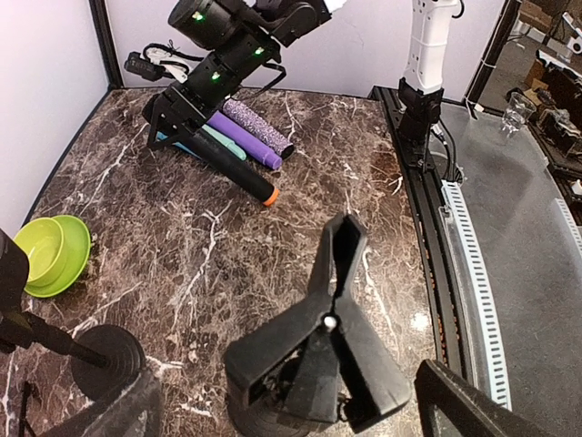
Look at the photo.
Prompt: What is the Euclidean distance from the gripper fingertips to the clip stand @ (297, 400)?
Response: 2.4cm away.

